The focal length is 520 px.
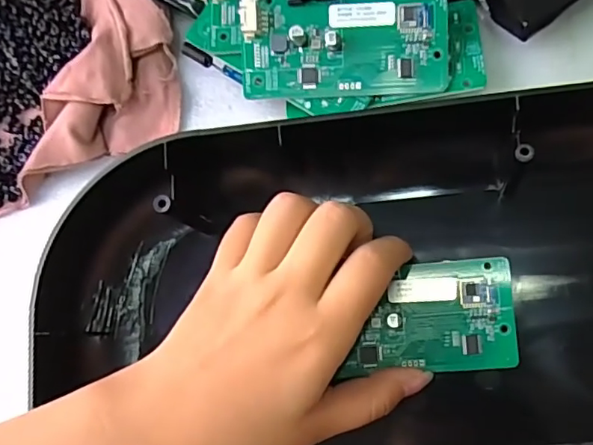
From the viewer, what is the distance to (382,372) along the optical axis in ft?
0.684

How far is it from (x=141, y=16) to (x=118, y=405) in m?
0.191

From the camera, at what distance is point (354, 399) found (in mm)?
200

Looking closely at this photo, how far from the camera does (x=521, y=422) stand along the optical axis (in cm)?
20.5

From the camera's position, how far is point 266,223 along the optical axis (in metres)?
0.208

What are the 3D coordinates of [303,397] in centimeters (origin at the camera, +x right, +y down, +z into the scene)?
(0.3, 6.3, 18.5)

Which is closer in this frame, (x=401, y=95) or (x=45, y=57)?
(x=401, y=95)

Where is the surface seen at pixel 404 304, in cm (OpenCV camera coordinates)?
(4.7, 3.6, 22.2)

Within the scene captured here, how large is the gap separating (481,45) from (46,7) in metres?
0.220

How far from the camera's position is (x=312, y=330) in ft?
0.609

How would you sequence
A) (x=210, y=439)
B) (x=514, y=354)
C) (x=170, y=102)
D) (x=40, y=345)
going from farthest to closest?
(x=170, y=102) → (x=40, y=345) → (x=514, y=354) → (x=210, y=439)

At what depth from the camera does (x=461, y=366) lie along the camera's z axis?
0.209 metres

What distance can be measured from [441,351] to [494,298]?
0.105 ft

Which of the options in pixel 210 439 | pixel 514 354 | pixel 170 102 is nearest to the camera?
pixel 210 439

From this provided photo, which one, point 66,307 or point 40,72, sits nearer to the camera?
point 66,307

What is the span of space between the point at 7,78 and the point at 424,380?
261 millimetres

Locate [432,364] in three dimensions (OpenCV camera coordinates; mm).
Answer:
(58, 61, 212)

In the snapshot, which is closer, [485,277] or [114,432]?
[114,432]

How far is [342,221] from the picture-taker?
19.9cm

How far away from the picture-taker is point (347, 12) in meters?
0.249

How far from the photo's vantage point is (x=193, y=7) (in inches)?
11.15

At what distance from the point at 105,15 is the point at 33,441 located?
206mm

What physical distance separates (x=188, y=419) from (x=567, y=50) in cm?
23.0
